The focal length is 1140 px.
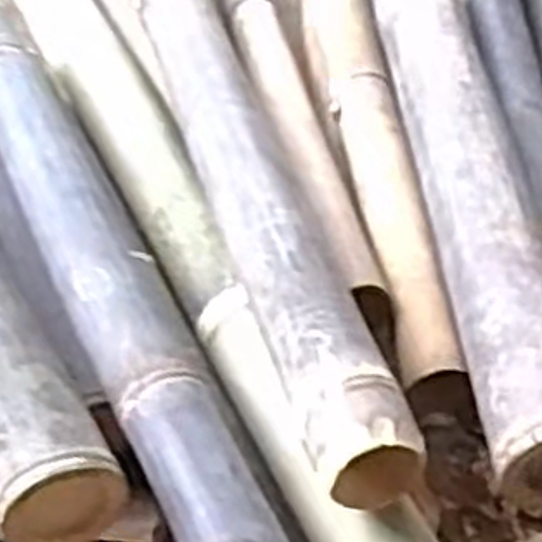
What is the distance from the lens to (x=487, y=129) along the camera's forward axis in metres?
0.902

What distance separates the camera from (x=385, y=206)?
926mm

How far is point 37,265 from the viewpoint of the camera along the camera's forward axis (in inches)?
34.64

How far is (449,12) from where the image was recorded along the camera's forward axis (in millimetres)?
1037

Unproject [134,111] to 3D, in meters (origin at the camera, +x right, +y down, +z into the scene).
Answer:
(-0.121, -0.142, 1.038)

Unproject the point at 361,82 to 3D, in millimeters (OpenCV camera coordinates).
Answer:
(81, -168, 1022)

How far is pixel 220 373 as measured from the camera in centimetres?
84.2

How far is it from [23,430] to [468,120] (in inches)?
17.06

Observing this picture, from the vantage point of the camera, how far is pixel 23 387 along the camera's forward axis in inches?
28.83

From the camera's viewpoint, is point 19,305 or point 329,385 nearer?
point 329,385

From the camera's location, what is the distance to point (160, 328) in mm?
801

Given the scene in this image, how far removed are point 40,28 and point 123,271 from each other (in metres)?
0.432

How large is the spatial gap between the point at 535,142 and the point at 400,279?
19.1 cm

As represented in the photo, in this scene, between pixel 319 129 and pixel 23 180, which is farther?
pixel 319 129

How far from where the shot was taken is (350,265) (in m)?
0.844

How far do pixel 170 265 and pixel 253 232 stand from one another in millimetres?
124

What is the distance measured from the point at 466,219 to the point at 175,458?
11.26 inches

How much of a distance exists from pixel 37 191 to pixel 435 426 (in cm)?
35.9

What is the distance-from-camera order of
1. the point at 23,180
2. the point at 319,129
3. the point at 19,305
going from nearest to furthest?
the point at 19,305
the point at 23,180
the point at 319,129

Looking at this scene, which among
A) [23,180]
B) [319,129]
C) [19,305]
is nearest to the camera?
[19,305]

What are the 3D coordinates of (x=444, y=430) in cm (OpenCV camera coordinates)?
(13.6, 12.5, 89.0)

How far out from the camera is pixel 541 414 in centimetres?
70.1
